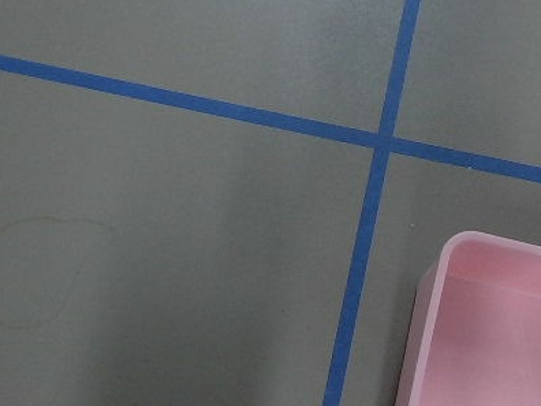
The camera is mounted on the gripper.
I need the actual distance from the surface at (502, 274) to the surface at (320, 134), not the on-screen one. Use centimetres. 14.2
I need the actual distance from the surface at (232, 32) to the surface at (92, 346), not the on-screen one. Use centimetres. 22.0
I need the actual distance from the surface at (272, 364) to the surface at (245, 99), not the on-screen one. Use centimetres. 16.9
